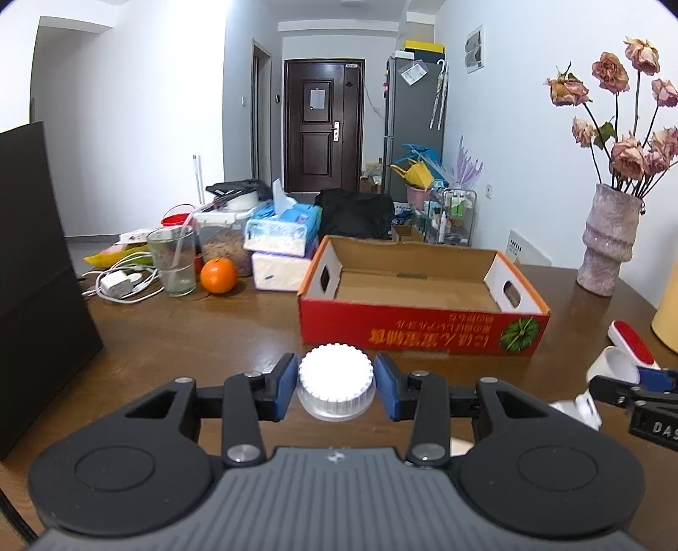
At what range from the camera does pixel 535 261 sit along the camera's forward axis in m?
1.24

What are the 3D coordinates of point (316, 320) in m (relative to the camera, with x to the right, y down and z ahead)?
(-0.026, 0.046, 0.384)

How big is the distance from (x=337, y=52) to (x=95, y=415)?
4.91 m

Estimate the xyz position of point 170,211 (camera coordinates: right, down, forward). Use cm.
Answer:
(-161.5, -68.3, 269.6)

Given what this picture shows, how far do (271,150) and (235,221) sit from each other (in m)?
3.81

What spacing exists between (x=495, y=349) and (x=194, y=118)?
2.87 meters

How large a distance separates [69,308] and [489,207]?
2040 millimetres

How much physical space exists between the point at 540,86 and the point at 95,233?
13.671ft

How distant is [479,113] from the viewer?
5.986 ft

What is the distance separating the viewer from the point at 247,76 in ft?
8.99

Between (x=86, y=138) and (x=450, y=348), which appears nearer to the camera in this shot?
(x=450, y=348)

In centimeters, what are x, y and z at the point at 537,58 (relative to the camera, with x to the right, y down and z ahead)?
(95.9, -107.6, 99.8)

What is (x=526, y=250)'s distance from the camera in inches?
52.22

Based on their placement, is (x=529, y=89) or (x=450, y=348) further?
(x=529, y=89)

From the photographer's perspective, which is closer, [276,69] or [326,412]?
[326,412]

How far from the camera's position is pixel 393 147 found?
2.83 m

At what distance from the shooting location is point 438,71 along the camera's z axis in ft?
7.96

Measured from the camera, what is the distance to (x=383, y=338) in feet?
1.27

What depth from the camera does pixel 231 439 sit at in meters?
0.06

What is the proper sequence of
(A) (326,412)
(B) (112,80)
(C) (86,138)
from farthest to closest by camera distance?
(C) (86,138), (B) (112,80), (A) (326,412)

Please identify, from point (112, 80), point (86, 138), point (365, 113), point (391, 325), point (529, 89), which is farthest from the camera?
point (365, 113)

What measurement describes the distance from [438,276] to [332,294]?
217 mm

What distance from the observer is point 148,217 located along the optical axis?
107.56 inches
